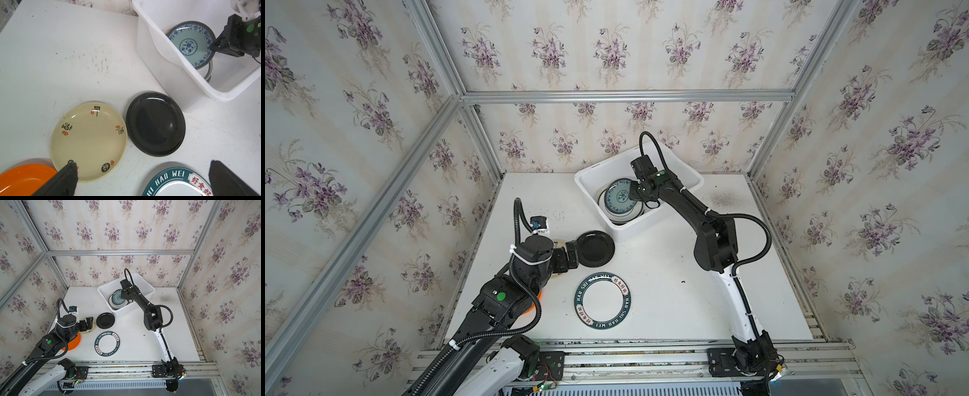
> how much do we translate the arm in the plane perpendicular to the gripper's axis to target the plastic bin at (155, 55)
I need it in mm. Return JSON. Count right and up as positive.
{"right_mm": 32, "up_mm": 3}
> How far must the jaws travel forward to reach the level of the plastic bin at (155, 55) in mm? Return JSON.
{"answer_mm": 308}
